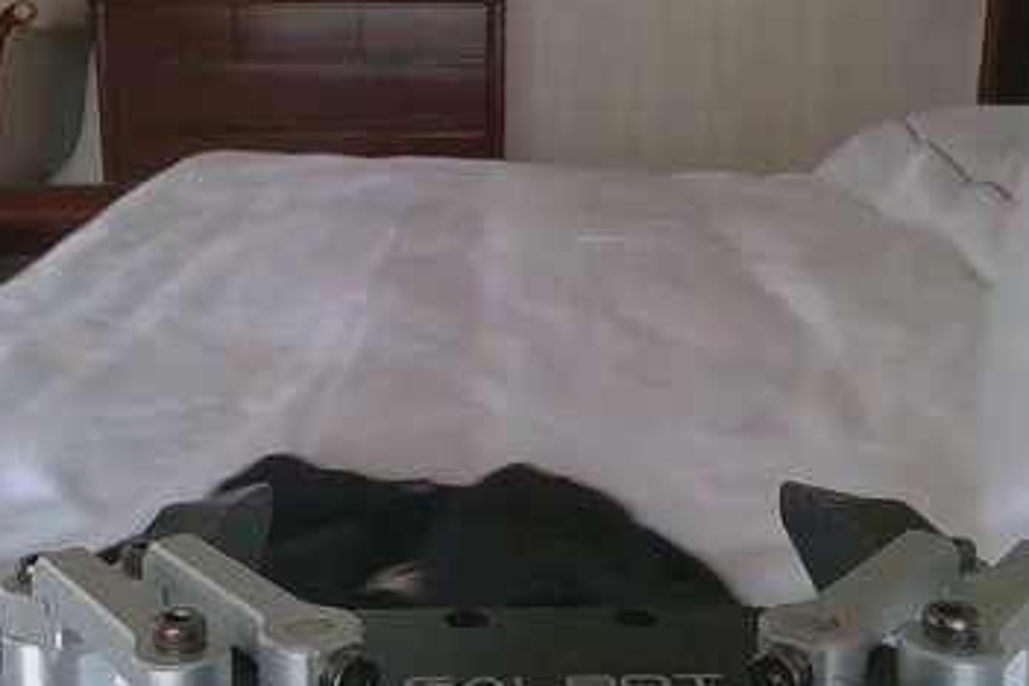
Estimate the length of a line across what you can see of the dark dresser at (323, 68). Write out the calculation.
Real span ≈ 112.1 cm
Opposite edges: (102, 84), (502, 56)
Span in the image = √((502 − 102)² + (84 − 56)²) = 401 px
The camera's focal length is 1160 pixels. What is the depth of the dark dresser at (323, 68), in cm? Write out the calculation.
Depth = focal length × real span ÷ span in the image = 1160 × 112.1 ÷ 401 = 324.3 cm
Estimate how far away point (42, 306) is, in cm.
106.8
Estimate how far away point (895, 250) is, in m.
1.188
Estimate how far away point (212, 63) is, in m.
3.213
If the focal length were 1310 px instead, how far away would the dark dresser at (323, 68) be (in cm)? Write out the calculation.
Depth = focal length × real span ÷ span in the image = 1310 × 112.1 ÷ 401 = 366.2 cm
